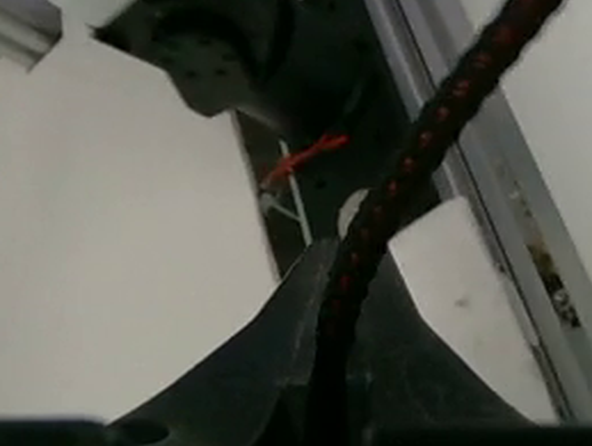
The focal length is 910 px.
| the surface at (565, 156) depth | 36.8 cm. |
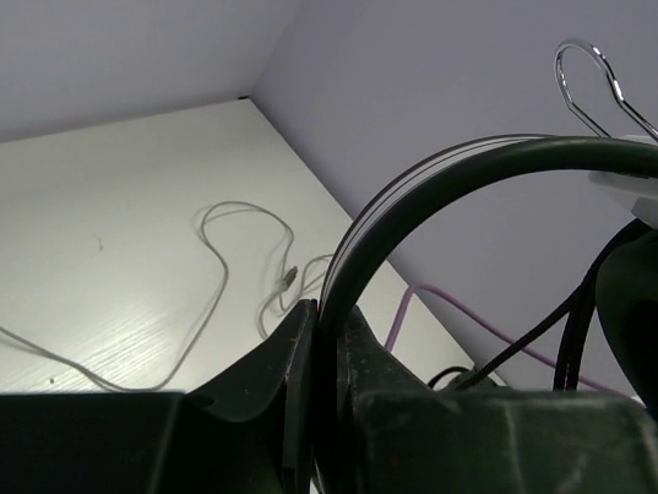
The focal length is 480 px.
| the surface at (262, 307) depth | 72.1 cm. |
